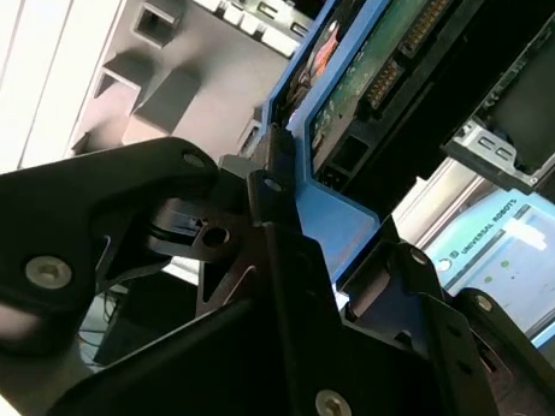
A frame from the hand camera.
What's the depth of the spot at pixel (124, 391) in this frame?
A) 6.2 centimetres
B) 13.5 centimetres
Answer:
A)
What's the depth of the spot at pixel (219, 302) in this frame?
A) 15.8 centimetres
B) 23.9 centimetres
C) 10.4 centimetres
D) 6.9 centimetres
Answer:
C)
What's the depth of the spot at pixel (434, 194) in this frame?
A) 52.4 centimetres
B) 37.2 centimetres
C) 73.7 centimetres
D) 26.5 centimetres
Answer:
A)
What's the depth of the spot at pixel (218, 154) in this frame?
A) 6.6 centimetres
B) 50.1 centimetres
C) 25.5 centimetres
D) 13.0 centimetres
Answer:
B)
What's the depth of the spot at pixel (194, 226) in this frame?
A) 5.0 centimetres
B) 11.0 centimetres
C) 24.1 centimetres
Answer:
B)
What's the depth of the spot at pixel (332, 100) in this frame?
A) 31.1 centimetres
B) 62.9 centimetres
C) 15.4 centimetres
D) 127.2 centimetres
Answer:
C)
